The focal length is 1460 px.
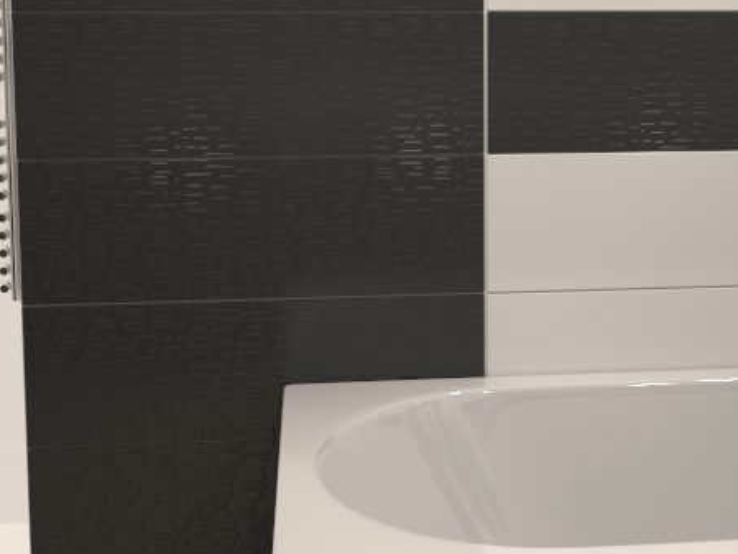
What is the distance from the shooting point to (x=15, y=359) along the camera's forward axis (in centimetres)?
412

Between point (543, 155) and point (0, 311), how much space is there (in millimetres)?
1841

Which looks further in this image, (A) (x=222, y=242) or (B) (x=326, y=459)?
(A) (x=222, y=242)

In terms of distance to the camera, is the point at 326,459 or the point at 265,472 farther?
the point at 265,472

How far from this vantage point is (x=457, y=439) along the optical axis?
2.83m

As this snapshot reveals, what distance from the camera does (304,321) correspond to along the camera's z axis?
2.91 m

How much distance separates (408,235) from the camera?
2887mm

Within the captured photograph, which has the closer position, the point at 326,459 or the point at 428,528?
the point at 326,459

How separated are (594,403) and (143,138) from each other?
1013 millimetres

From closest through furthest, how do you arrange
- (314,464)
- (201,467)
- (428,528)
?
(314,464), (428,528), (201,467)

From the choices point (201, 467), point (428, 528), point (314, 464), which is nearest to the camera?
point (314, 464)

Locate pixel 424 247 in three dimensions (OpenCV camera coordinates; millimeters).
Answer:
(111, -59, 2892)

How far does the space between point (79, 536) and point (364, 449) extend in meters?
0.66

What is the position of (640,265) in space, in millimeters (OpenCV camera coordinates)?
(548, -22, 2918)

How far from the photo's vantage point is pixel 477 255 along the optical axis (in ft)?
9.51

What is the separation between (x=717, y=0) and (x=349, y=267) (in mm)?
904

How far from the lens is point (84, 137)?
2.83 m

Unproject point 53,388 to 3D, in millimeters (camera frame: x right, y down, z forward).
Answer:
(-602, 211, 2915)

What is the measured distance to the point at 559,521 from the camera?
288cm

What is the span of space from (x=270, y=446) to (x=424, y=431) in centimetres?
34

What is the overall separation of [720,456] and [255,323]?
96cm

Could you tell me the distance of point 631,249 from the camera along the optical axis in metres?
2.91

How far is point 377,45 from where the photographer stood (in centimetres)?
281
